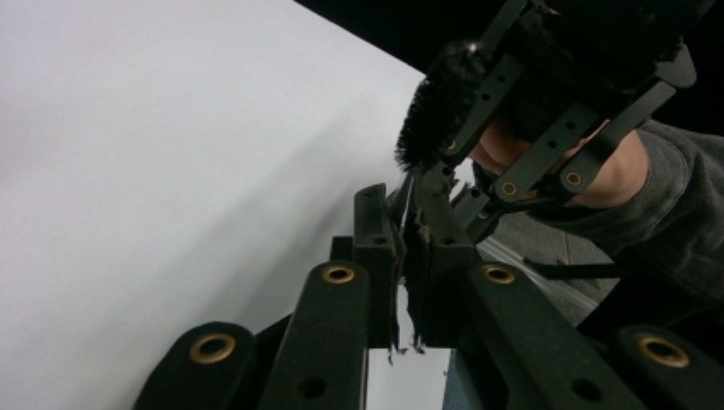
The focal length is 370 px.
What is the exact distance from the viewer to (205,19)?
37.4cm

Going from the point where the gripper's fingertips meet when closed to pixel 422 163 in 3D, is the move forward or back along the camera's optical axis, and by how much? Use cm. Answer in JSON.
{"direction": "back", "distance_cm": 2.1}

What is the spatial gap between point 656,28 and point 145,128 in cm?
26.9

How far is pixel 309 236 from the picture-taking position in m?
0.235

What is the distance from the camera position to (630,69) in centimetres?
13.5

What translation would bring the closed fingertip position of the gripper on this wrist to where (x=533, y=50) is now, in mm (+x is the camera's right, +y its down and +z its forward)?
(58, -69, 33)

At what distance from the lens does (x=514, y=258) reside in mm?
1271

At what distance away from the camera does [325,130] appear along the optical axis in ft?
1.060

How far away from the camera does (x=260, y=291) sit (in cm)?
19.6

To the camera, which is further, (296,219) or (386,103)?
(386,103)

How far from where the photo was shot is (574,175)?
5.92 inches

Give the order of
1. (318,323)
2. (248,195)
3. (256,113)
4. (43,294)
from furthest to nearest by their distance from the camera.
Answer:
1. (256,113)
2. (248,195)
3. (43,294)
4. (318,323)

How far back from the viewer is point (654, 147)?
0.224 m

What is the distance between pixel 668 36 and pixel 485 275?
0.120 metres

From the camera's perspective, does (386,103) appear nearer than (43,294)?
No

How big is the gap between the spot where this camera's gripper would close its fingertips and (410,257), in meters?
0.022

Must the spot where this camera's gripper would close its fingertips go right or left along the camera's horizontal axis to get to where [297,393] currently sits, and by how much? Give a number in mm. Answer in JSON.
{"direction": "left", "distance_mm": 18}

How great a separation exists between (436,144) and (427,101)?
1.0 cm

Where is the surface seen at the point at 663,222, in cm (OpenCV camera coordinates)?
(20.0, 1.2, 24.4)

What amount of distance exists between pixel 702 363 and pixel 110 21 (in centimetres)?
40.2

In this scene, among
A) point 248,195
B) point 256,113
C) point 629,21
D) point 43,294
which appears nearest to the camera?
point 629,21

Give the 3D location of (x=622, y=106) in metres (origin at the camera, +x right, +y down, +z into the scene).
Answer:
(0.099, -0.038, 0.140)

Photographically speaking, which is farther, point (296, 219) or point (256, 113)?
point (256, 113)

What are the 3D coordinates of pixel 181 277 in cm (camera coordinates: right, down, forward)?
(-9.0, 3.6, 18.4)

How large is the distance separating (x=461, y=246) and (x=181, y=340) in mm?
56

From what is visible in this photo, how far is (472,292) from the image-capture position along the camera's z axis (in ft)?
0.232

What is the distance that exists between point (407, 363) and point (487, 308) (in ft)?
0.504
